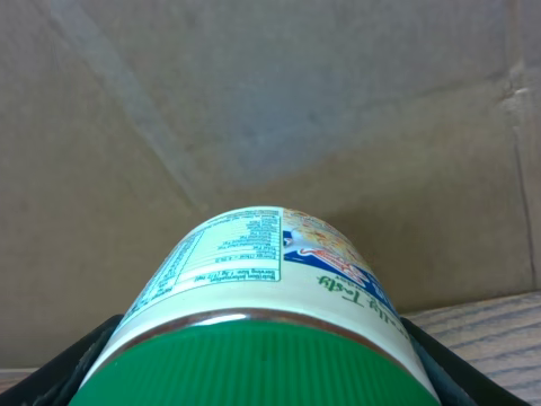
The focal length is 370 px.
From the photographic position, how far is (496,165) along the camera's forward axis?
0.498ft

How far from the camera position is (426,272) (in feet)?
0.639

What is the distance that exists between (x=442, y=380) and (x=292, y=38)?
113mm

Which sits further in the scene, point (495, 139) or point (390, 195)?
point (390, 195)

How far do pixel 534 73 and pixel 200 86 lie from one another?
12.2 centimetres

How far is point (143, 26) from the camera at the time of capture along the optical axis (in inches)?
5.22

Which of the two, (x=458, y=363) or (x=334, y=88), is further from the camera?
(x=334, y=88)

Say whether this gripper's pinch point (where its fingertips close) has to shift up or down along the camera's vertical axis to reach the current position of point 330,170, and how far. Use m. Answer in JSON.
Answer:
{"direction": "up", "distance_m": 0.049}

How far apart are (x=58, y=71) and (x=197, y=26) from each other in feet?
0.210

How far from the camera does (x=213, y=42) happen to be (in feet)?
0.438

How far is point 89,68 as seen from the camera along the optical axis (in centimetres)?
14.5

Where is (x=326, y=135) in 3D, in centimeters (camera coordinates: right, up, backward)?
(2.3, 2.8, -15.3)

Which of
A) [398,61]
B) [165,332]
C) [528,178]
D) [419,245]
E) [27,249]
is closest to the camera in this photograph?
[165,332]

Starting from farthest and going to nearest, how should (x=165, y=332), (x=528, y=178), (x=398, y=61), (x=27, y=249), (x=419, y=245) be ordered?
(x=27, y=249) → (x=419, y=245) → (x=528, y=178) → (x=398, y=61) → (x=165, y=332)

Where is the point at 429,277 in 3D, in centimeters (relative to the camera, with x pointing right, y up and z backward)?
(8.5, -4.0, -19.7)

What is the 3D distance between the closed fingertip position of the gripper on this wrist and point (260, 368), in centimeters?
4.2

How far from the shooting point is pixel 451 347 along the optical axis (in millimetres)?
183

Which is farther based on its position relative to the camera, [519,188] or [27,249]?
[27,249]

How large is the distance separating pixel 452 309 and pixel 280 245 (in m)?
0.157

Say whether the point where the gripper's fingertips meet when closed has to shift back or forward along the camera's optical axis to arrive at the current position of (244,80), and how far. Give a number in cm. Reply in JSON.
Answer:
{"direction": "forward", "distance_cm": 4.7}

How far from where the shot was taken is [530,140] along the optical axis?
14.3cm

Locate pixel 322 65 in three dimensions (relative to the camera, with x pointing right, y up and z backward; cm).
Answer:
(1.9, 5.0, -13.5)

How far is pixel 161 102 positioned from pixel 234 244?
92mm

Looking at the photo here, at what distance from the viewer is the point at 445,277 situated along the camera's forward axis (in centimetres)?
19.5

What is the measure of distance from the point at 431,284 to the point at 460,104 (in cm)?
10.3

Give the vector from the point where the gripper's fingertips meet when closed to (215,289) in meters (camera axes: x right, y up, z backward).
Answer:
(-0.008, 0.018, 0.026)

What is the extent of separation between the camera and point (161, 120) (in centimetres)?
15.7
